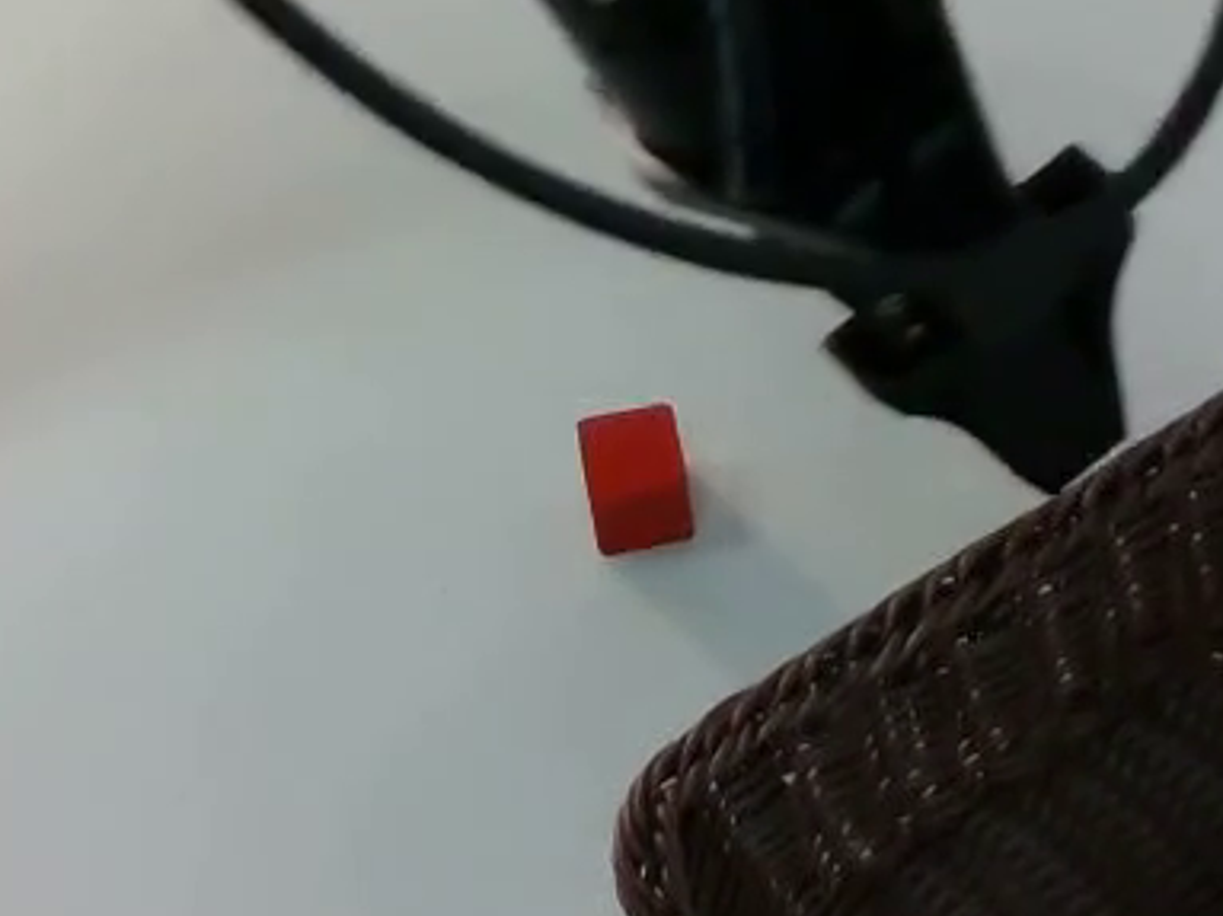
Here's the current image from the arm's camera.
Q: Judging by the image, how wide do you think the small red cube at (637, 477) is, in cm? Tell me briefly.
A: 2.9 cm
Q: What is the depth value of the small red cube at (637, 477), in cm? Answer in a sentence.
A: Its depth is about 54.2 cm.
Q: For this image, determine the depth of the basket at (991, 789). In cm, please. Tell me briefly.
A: Roughly 49.5 cm from the viewpoint.
